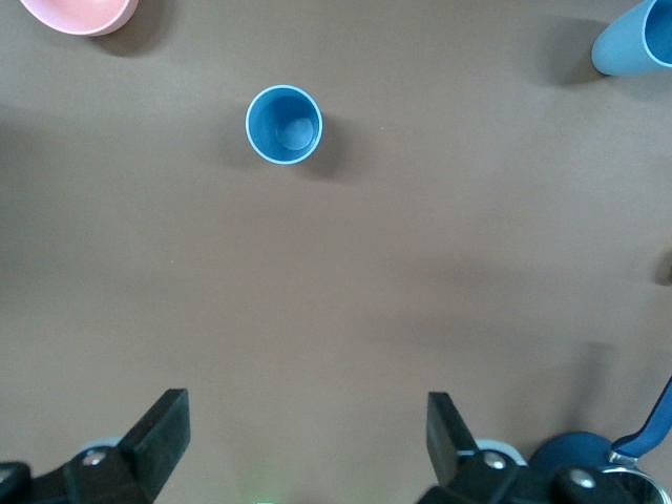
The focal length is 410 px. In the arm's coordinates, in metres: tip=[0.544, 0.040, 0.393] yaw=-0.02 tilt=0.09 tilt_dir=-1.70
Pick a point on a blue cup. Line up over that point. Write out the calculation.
Blue cup: pixel (284, 121)
Where the gripper would land: (330, 236)
Gap right in the image ≈ -0.056 m
Gap up in the image ≈ 0.151 m
Image right, in the arm's axes = (cos(yaw), sin(yaw)) = (cos(-0.02), sin(-0.02)) = (1.000, -0.020)
Image up, in the arm's axes = (-sin(yaw), cos(yaw)) = (0.020, 1.000)
Move = gap right · image right + gap up · image up = -0.056 · (1.000, -0.020) + 0.151 · (0.020, 1.000) = (-0.053, 0.152) m
New position = tip + move = (0.544, 0.040) + (-0.053, 0.152) = (0.491, 0.192) m
Distance to move = √((-0.053)² + 0.152²) = 0.161 m
Lined up before the move (within 0.02 m)? 0.161 ≥ 0.02, so no
